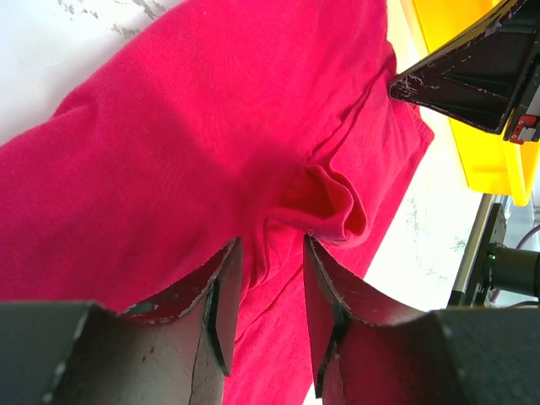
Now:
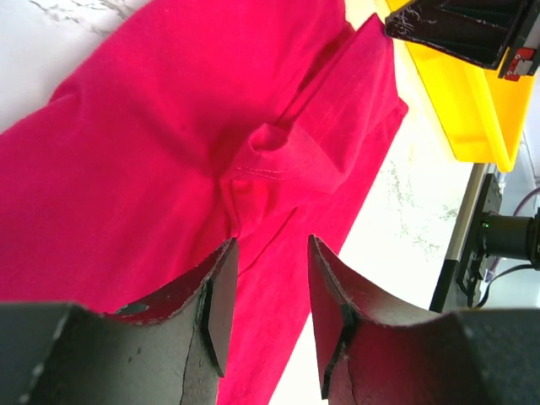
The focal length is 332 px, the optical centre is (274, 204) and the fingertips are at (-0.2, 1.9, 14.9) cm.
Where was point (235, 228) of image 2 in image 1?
[263, 266]
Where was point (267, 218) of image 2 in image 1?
[293, 255]
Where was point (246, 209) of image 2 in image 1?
[276, 247]
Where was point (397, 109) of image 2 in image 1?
[423, 136]
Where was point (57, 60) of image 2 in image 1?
[69, 62]
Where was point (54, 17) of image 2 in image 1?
[69, 8]
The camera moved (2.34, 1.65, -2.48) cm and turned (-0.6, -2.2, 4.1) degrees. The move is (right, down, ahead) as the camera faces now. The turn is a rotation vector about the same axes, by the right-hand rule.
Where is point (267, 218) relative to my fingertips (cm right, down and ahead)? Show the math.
In image 1: (293, 255)
Lens distortion: small
Corrected for the turn = (293, 255) rotated by (0.6, 2.2, -4.1) degrees = (309, 250)
Parallax in x = 309 - 267 = 42 px
Pixels from centre = 309 - 274 = 35 px
Depth = (focal length · move right - pixels from centre · move ahead) / parallax = (332 · 2.34 - 35 · (-2.48)) / 42 = (776.88 - (-86.8)) / 42 = 863.68 / 42 = 20.6 cm
Right of the camera = (x - centre x) · depth / focal length = (267 - 274) · 20.6 / 332 = -0.4 cm
Down from the camera = (y - centre y) · depth / focal length = (218 - 204) · 20.6 / 332 = 0.9 cm
From the fingertips = (right, down, depth) - fingertips = (-0.4, 0.9, 20.6) - (-0.2, 1.9, 14.9) = (-0.2, -1.0, 5.7) cm
Would closing now pinch that exact spot? no
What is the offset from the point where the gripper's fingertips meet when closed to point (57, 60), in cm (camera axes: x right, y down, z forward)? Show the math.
In image 1: (69, 62)
Lens distortion: small
Corrected for the turn = (69, 62) rotated by (0.6, 2.2, -4.1) degrees = (76, 76)
Parallax in x = 76 - 57 = 19 px
Pixels from centre = 76 - 274 = -198 px
Depth = (focal length · move right - pixels from centre · move ahead) / parallax = (332 · 2.34 - (-198) · (-2.48)) / 19 = (776.88 - 491.04) / 19 = 285.84 / 19 = 15.0 cm
Right of the camera ≈ -9.9 cm
Down from the camera ≈ -6.7 cm
From the fingertips = (right, down, depth) - fingertips = (-9.9, -6.7, 15.0) - (-0.2, 1.9, 14.9) = (-9.7, -8.6, 0.1) cm
Would closing now pinch that exact spot? no
